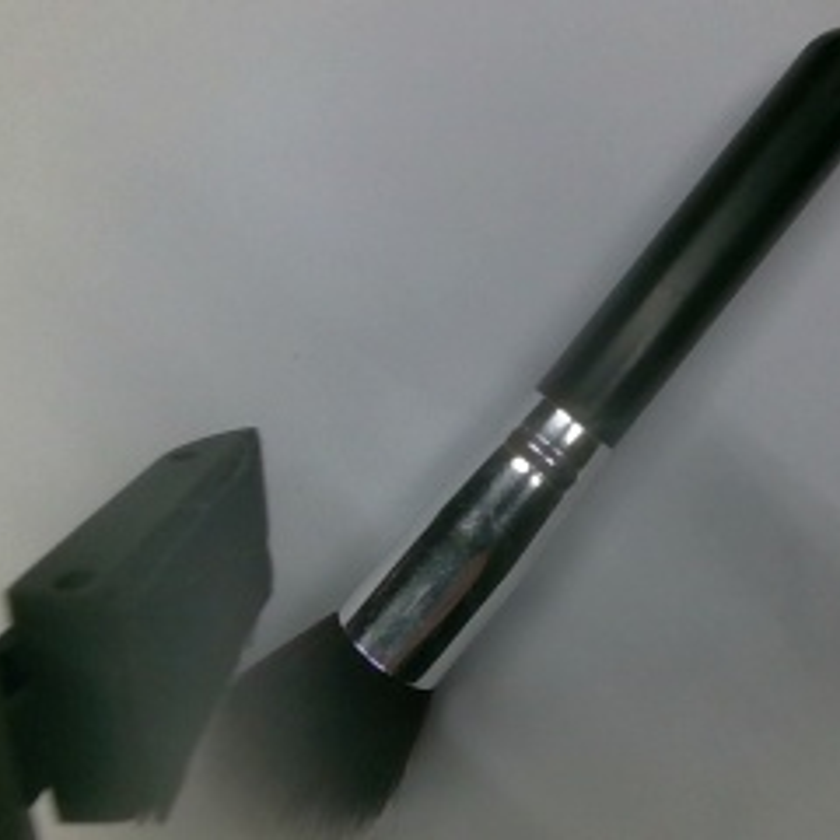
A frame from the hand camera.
**Question:** Ignore everything else; how wide is the silver ferrule near (414, 617)?
**Answer:** 16 mm

**Question:** wondering how long the silver ferrule near (414, 617) is
**Answer:** 50 mm

**Question:** dist the makeup brush near (327, 708) to the silver ferrule near (414, 617)?
**Answer:** 20 mm

